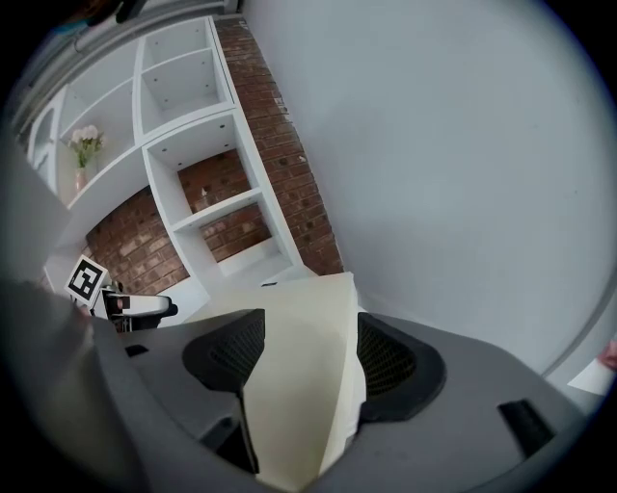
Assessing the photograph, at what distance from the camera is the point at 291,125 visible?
651mm

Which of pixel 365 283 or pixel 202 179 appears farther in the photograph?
pixel 365 283

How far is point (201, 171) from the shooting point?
52.4 centimetres

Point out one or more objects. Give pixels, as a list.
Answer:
- plain wall (433, 143)

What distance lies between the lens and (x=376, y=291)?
72.8 centimetres

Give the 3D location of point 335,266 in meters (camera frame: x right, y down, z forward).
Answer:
(0.159, 0.144, 0.892)

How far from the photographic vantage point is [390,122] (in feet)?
0.968

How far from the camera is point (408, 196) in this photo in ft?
1.226

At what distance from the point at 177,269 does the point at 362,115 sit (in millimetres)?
945

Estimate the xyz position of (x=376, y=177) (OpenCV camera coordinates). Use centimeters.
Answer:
(22.0, -21.8, 43.9)

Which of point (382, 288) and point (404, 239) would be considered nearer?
point (404, 239)

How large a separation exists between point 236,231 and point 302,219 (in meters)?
0.332

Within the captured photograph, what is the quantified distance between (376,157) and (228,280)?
0.679 meters

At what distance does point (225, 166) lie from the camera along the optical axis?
563 millimetres

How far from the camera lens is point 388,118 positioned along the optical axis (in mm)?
294

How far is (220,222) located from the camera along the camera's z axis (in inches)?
23.43

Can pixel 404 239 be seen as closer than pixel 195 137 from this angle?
No

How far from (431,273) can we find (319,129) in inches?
27.82
